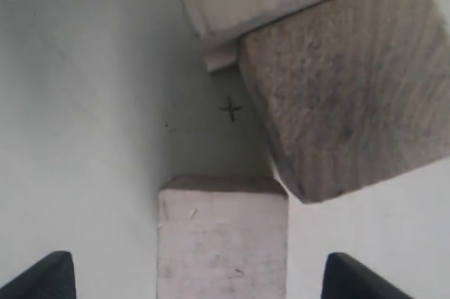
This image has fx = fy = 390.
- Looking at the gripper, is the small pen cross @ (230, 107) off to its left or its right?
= right
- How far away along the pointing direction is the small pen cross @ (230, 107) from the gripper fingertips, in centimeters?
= 5.2
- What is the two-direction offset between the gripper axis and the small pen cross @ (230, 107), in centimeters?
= right 1.2, up 4.4
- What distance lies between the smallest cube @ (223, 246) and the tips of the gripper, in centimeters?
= 1.3
